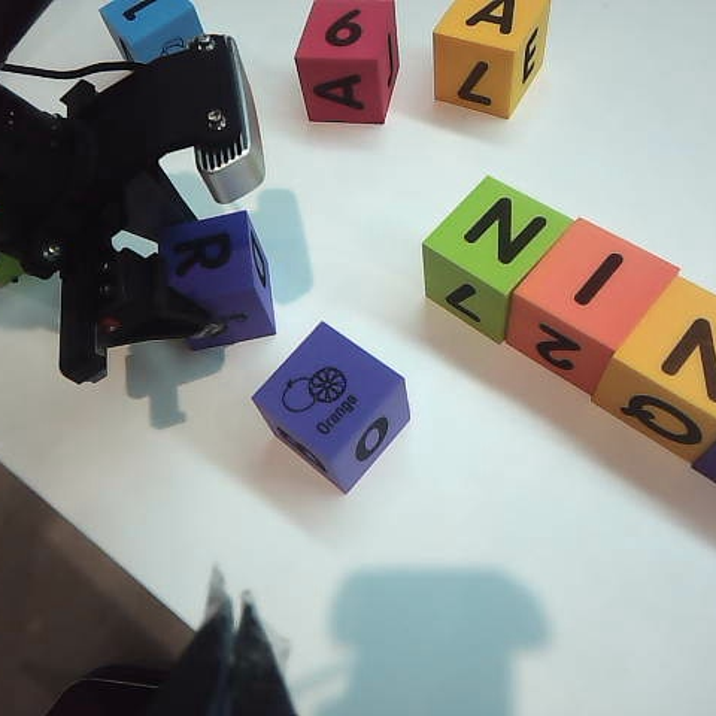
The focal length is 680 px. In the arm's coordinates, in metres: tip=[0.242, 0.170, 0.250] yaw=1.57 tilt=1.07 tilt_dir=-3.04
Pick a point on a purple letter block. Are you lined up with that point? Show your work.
Purple letter block: at (233, 285)
Where the gripper would land if lowered vertically: (382, 702)
Gap right in the picture ≈ -0.061 m
Gap up in the picture ≈ 0.184 m
Picture right, in the arm's axes = (cos(yaw), sin(yaw)) = (cos(1.57), sin(1.57)) = (0.001, 1.000)
Picture up, in the arm's axes = (-sin(yaw), cos(yaw)) = (-1.000, 0.001)
Move = gap right * picture right + gap up * picture up = -0.061 * (0.001, 1.000) + 0.184 * (-1.000, 0.001) = (-0.184, -0.061) m
New position = tip + move = (0.242, 0.170) + (-0.184, -0.061) = (0.058, 0.109) m
Length of the move = sqrt((-0.184)^2 + (-0.061)^2) = 0.194 m
Lined up (within 0.02 m)? 0.194 >= 0.02, so no
